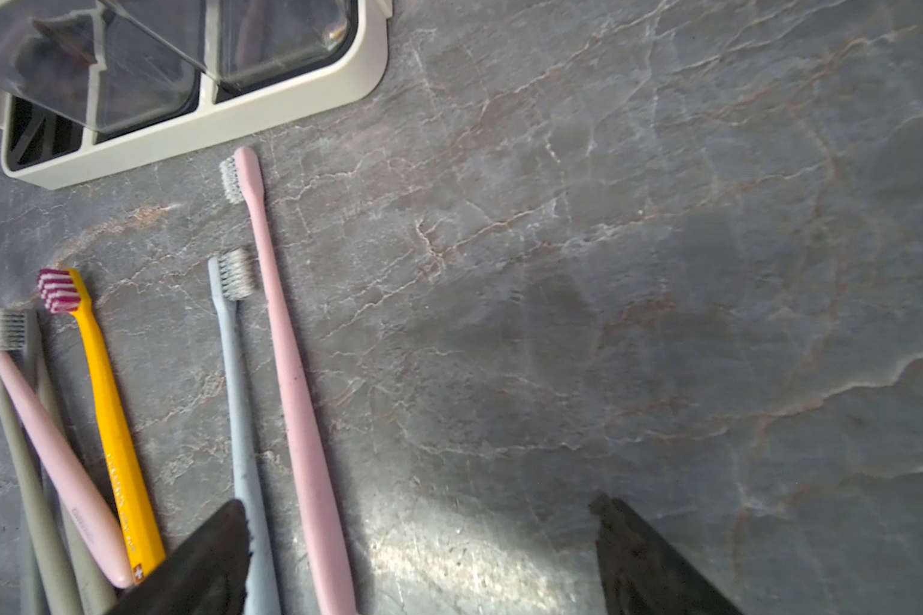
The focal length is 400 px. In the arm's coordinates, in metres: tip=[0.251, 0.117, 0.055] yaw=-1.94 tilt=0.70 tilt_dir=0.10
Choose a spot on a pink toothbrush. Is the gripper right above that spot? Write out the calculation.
Pink toothbrush: pixel (327, 554)
Going straight down, the gripper lands at: (468, 476)
Offset right in the picture ≈ -0.047 m
Offset up in the picture ≈ -0.027 m
Picture right, in the arm's axes = (cos(yaw), sin(yaw)) = (cos(-1.94), sin(-1.94)) = (-0.361, -0.933)
Picture up, in the arm's axes = (-sin(yaw), cos(yaw)) = (0.933, -0.361)
Move = offset right × picture right + offset up × picture up = -0.047 × (-0.361, -0.933) + (-0.027) × (0.933, -0.361) = (-0.008, 0.054) m
Target = tip + move = (0.251, 0.117) + (-0.008, 0.054) = (0.243, 0.171) m
Distance to move = √((-0.008)² + 0.054²) = 0.055 m
Lined up (within 0.02 m)? 0.055 ≥ 0.02, so no
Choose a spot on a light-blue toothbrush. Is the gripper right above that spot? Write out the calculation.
Light-blue toothbrush: pixel (231, 273)
Going straight down, the gripper lands at: (468, 476)
Offset right in the picture ≈ -0.101 m
Offset up in the picture ≈ 0.069 m
Picture right, in the arm's axes = (cos(yaw), sin(yaw)) = (cos(-1.94), sin(-1.94)) = (-0.361, -0.933)
Picture up, in the arm's axes = (-sin(yaw), cos(yaw)) = (0.933, -0.361)
Move = offset right × picture right + offset up × picture up = -0.101 × (-0.361, -0.933) + 0.069 × (0.933, -0.361) = (0.101, 0.069) m
Target = tip + move = (0.251, 0.117) + (0.101, 0.069) = (0.352, 0.186) m
Distance to move = √(0.101² + 0.069²) = 0.122 m
Lined up (within 0.02 m)? 0.122 ≥ 0.02, so no
